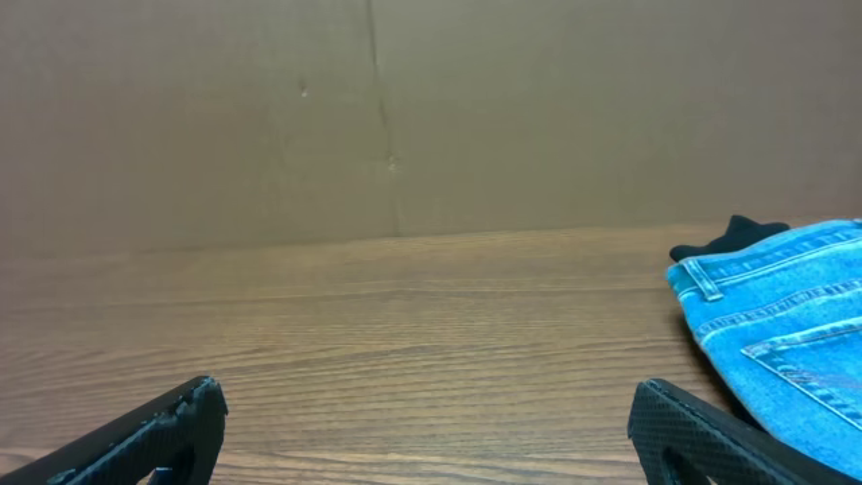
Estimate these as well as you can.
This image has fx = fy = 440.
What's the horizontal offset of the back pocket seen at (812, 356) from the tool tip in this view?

26.6 cm to the right, more or less.

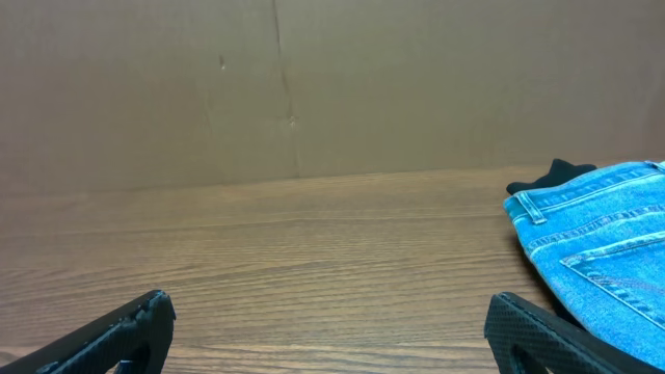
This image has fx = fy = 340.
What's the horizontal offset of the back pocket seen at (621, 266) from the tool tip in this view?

26.3 cm to the right, more or less.

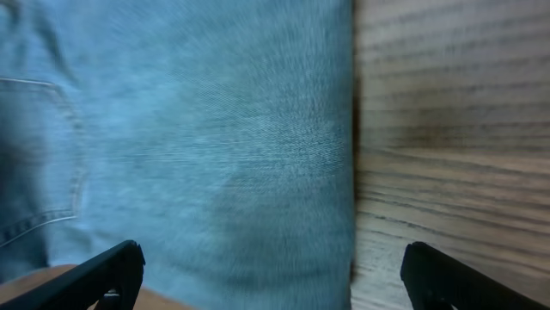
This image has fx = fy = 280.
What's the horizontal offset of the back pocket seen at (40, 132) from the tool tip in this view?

21.6 cm to the left, more or less.

